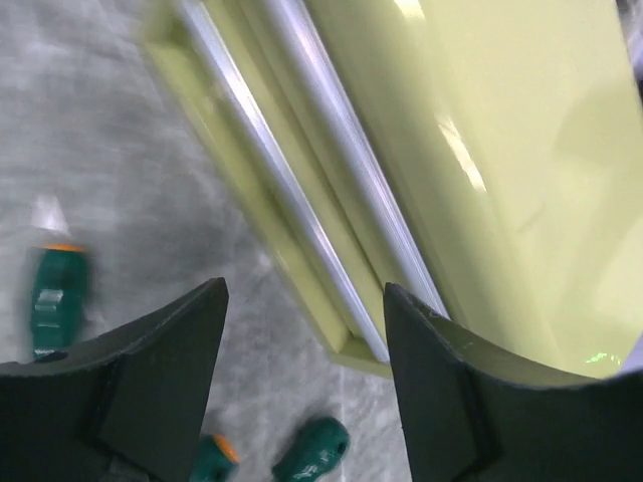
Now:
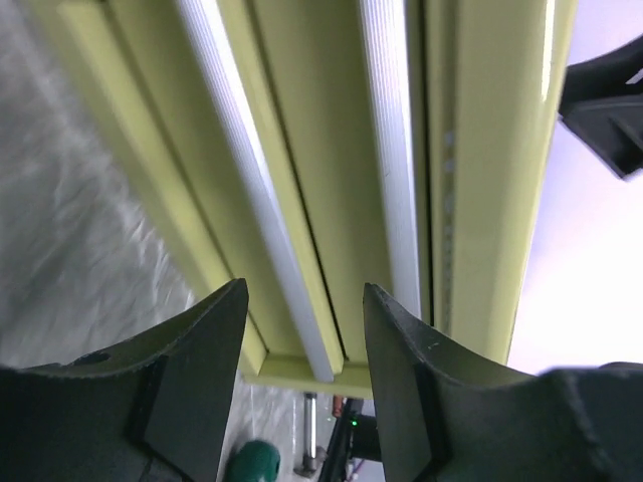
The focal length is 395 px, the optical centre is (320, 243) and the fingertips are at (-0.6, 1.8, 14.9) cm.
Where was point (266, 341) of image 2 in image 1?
[348, 326]
